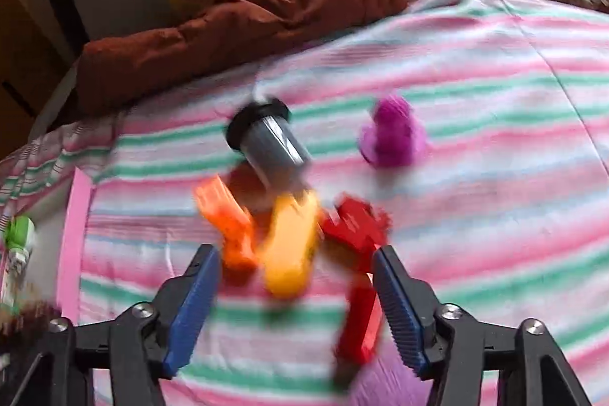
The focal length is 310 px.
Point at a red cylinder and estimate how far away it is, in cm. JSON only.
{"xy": [360, 299], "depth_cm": 15.7}
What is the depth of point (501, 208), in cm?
17.7
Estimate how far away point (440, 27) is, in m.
0.30
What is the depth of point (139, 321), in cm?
6.7
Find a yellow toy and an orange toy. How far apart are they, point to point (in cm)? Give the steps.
Yellow toy: at (290, 249), depth ≈ 18.4 cm
Orange toy: at (230, 229), depth ≈ 20.1 cm
Difference in the image plane ≈ 4.1 cm
Depth difference = 20.1 − 18.4 = 1.7 cm
Distance = √(difference in the image plane² + depth difference²) = √(4.1² + 1.7²) = 4.4 cm
